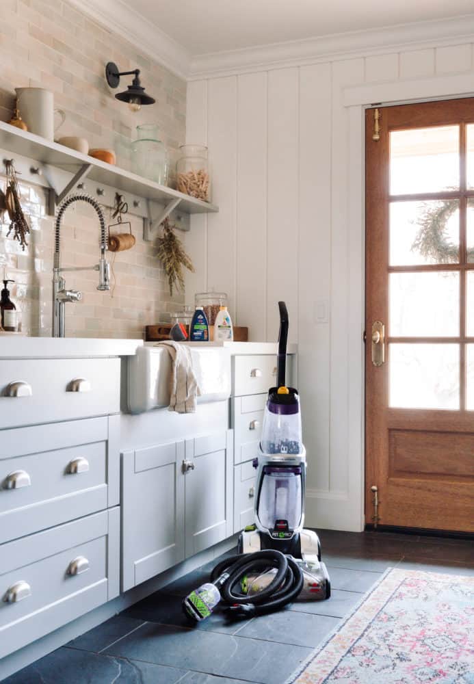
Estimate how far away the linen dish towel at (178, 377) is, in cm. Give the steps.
Edges: (174, 342), (186, 413)
Real size ≈ 26.1 cm
Apparent size = sqrt((186 - 174)^2 + (413 - 342)^2) = 72 px
Focal length ≈ 730 px
Depth = focal length * real size / apparent size = 730 * 26.1 / 72 = 264.6 cm
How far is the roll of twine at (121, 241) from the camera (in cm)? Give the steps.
Edges: (107, 242), (135, 242)
Real size ≈ 13.1 cm
Apparent size = 135 - 107 = 28 px
Depth = focal length * real size / apparent size = 730 * 13.1 / 28 = 341.5 cm
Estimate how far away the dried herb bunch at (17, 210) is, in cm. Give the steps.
Edges: (12, 160), (18, 243)
Real size ≈ 30.7 cm
Apparent size = sqrt((18 - 12)^2 + (243 - 160)^2) = 83 px
Depth = focal length * real size / apparent size = 730 * 30.7 / 83 = 270.0 cm
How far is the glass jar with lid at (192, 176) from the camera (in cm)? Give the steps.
Edges: (193, 144), (193, 197)
Real size ≈ 28.4 cm
Apparent size = 197 - 144 = 53 px
Depth = focal length * real size / apparent size = 730 * 28.4 / 53 = 391.2 cm
